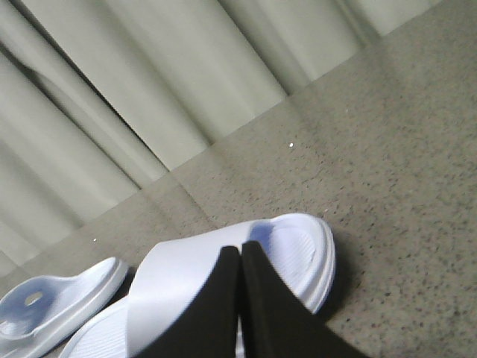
Tell me how much farther the gripper must advance to line up with the slipper at pixel 47,307. (in cm) Format: JSON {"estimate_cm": 24.2}
To center the gripper's aim on the slipper at pixel 47,307, which vertical direction in the camera picture? Format: JSON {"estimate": "down"}
State the lateral offset of the slipper at pixel 47,307 with respect to the gripper tips. (in cm) Format: JSON Use signs: + is left. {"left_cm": 21.8}
